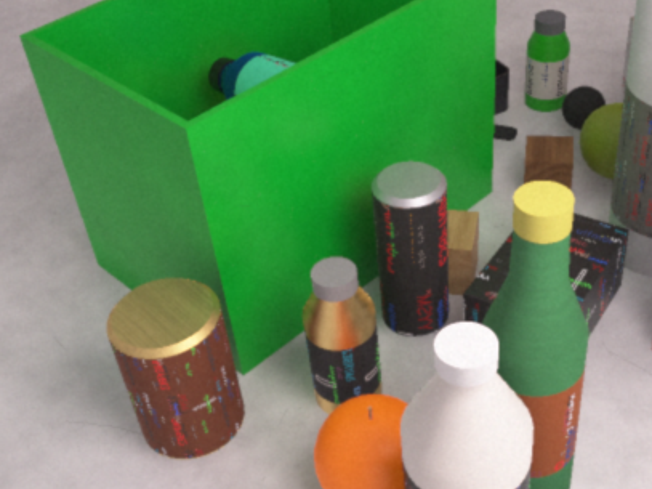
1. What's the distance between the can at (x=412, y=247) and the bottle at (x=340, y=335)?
approximately 9.0cm
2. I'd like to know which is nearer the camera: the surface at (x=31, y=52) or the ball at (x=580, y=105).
the surface at (x=31, y=52)
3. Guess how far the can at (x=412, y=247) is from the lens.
approximately 65.5cm
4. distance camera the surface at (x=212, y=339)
approximately 59.6cm
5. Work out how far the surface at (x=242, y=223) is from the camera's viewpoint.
approximately 63.4cm
